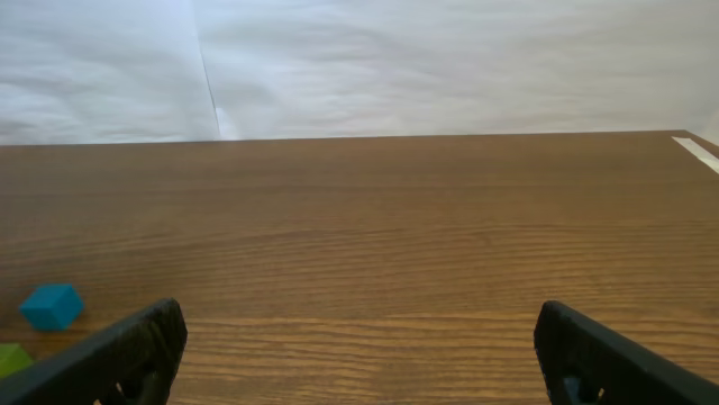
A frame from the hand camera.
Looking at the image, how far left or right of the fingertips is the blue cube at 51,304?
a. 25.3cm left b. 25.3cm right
a
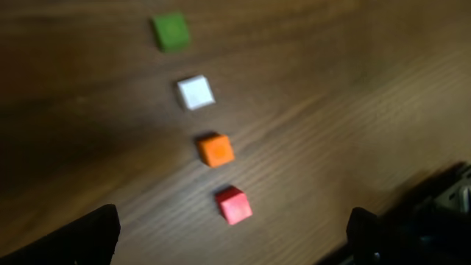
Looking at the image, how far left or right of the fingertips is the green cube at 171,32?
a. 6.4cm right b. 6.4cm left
b
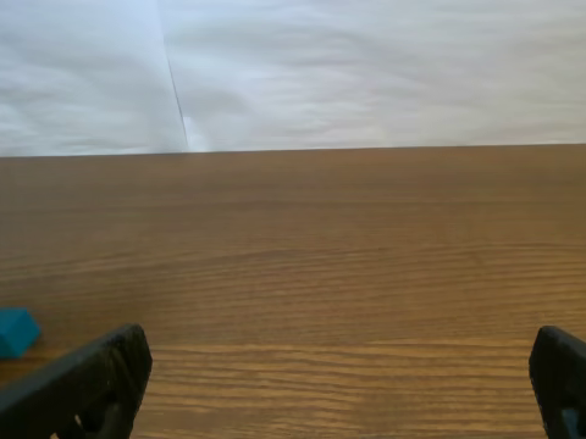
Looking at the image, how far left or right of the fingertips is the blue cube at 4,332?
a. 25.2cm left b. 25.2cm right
a
